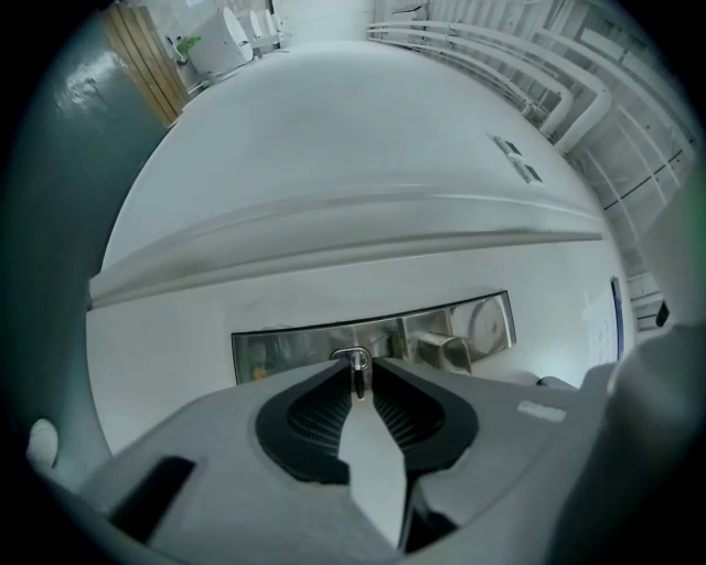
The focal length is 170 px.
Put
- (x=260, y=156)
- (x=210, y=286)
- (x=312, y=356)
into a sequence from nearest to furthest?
(x=312, y=356), (x=210, y=286), (x=260, y=156)

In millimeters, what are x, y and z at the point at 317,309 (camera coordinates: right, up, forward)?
(-37, -28, 158)

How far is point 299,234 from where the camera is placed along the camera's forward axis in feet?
0.634

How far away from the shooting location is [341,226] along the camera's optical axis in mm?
196

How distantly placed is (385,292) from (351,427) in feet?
0.464

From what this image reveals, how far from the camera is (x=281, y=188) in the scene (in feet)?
0.707

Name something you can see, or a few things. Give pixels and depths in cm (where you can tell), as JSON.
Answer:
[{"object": "small metal key", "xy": [356, 371]}, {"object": "steel lock plate", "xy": [288, 347], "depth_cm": 14.2}]

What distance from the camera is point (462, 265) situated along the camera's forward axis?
17.7 centimetres

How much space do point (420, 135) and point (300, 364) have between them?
1.504 ft

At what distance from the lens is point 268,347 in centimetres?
14.2

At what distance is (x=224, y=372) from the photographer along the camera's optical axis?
0.450 ft

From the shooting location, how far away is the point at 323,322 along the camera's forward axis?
15.4 cm

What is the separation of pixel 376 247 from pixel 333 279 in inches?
2.44

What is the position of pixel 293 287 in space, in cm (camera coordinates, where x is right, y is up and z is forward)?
(-6.3, -0.7, 16.5)

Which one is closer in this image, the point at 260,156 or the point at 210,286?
the point at 210,286

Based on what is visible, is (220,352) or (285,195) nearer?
(220,352)

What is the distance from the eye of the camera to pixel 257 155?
0.241 metres

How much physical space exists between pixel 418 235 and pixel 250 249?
208mm
